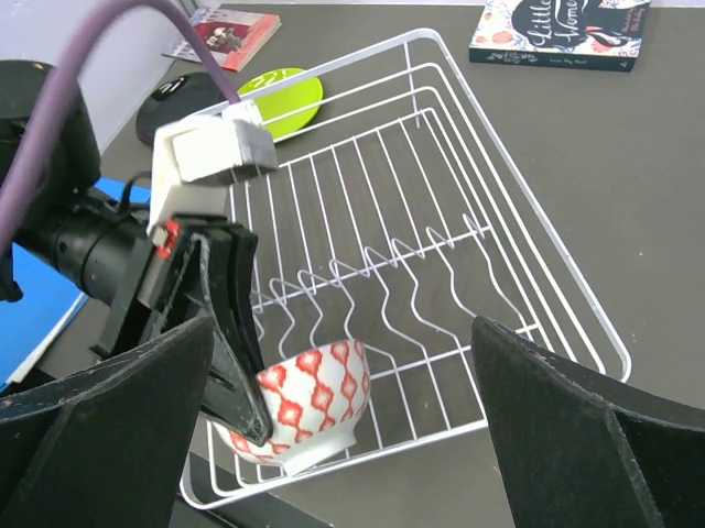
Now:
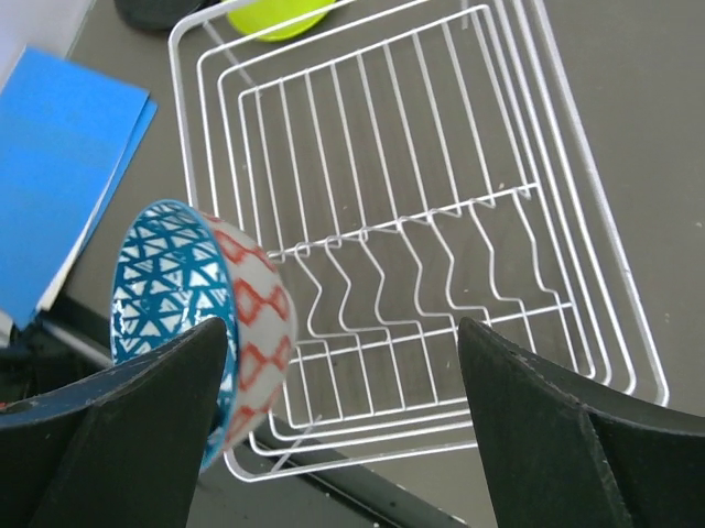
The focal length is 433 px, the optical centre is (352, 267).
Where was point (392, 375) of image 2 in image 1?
[369, 420]
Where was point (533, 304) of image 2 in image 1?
hidden
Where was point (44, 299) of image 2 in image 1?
[16, 374]
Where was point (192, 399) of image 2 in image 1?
on the gripper
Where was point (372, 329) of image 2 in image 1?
hidden
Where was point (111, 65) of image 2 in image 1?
[125, 173]
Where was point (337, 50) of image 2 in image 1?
[316, 148]
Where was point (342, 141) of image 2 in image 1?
[319, 213]
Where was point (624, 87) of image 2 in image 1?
[552, 157]
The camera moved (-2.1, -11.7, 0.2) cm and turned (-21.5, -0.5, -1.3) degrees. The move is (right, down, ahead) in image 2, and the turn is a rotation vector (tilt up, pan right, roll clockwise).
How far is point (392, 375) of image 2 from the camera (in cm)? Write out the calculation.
In image 1: (369, 420)
Lens distortion: small
Without the rotation = (369, 420) rotated by (21.5, 0.5, 1.3) degrees = (370, 252)
Parallax in y = 252 - 375 = -123 px
Pixels from centre = 252 - 267 = -15 px
Depth = (focal length * move down - pixels from centre * move ahead) / parallax = (433 * (-11.7) - (-15) * 0.2) / (-123) = (-5066.1 - (-3)) / (-123) = -5063.1 / (-123) = 41.2 cm
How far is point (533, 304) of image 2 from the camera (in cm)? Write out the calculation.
In image 1: hidden, so can't triangulate
Depth: about 39.1 cm
